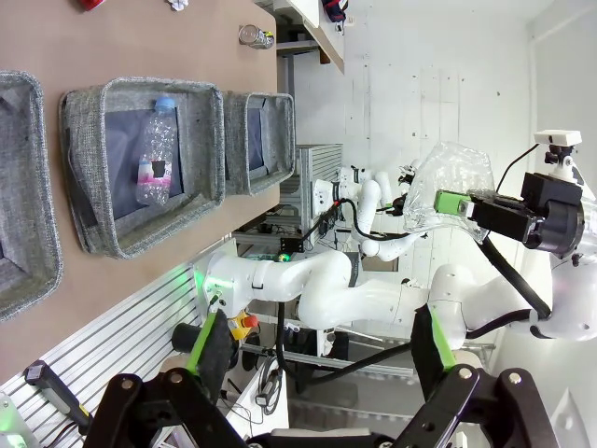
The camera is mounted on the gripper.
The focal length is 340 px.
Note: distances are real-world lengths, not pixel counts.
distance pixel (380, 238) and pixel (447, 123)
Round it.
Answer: ~2.1 metres
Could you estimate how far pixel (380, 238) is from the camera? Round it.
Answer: 1.8 metres from the camera.
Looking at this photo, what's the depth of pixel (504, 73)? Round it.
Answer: Its depth is about 2.8 metres.
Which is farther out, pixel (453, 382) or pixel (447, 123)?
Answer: Pixel (447, 123), it's more distant.
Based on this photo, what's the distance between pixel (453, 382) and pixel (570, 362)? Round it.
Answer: I get 2.6 metres.
